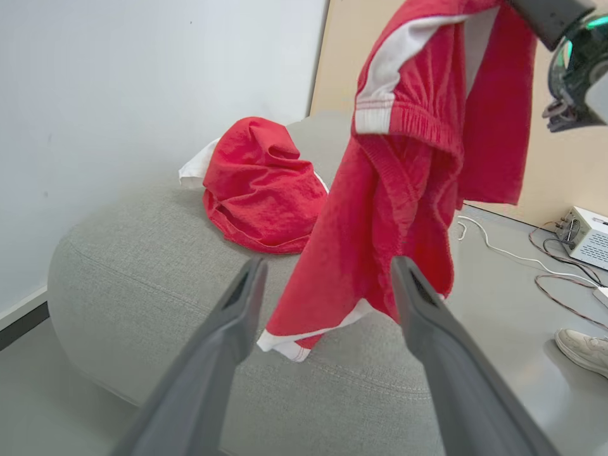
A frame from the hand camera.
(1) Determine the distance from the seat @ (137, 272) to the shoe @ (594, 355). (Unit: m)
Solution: 1.085 m
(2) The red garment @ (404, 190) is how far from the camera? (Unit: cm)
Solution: 19.2 cm
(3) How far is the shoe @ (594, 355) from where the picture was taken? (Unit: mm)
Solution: 744 mm
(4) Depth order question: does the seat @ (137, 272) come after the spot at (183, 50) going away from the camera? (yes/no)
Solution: No
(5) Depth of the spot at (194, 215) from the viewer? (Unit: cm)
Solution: 43.7 cm
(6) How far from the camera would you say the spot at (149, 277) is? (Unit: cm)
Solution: 36.6 cm
